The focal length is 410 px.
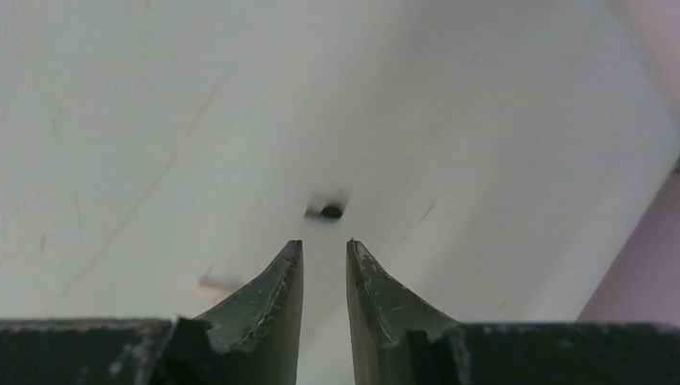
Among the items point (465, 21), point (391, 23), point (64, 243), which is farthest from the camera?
point (465, 21)

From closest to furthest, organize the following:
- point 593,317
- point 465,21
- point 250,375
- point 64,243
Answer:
point 250,375
point 64,243
point 465,21
point 593,317

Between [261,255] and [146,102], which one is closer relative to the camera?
[146,102]

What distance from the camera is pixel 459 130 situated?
1.246 feet

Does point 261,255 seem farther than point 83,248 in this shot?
Yes

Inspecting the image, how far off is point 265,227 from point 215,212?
0.040m

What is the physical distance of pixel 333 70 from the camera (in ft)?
1.063

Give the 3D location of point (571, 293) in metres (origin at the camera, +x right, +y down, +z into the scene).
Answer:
(0.260, 0.113, 0.466)

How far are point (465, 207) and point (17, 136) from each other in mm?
352

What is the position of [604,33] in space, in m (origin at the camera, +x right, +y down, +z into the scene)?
(0.286, -0.172, 0.454)

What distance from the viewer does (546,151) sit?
430mm

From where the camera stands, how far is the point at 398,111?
352 mm

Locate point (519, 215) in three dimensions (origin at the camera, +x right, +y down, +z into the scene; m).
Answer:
(0.181, 0.024, 0.421)

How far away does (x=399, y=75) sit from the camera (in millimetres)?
349

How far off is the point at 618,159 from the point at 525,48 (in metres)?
0.190

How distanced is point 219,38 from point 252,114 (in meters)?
0.057

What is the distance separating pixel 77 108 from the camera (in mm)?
254

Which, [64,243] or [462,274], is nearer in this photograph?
[64,243]

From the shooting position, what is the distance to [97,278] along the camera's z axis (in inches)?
10.50

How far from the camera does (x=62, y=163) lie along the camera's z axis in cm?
25.3

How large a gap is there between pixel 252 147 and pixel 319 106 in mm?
63

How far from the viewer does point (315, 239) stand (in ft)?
1.080
